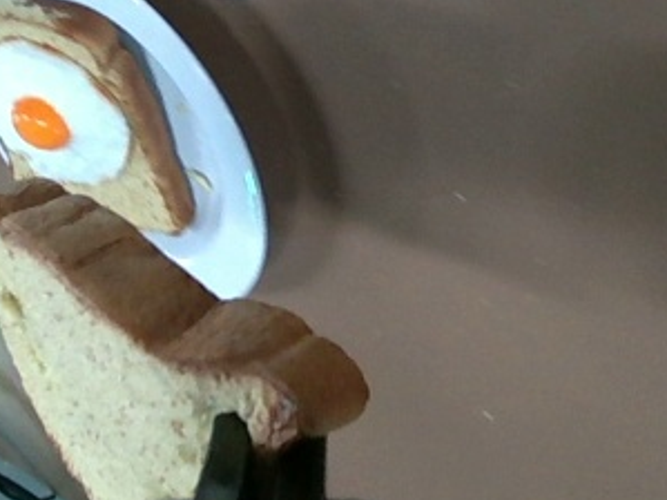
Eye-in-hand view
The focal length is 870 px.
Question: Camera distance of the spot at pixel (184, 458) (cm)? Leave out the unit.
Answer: 18.5

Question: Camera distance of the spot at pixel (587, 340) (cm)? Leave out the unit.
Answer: 37.6

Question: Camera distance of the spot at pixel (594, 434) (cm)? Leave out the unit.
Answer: 41.0

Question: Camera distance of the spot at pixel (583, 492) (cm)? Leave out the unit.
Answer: 44.2

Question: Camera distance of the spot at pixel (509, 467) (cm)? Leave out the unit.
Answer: 46.5

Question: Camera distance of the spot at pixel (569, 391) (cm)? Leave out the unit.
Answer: 40.2

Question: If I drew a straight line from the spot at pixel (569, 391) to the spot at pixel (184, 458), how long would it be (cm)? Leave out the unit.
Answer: 25.8

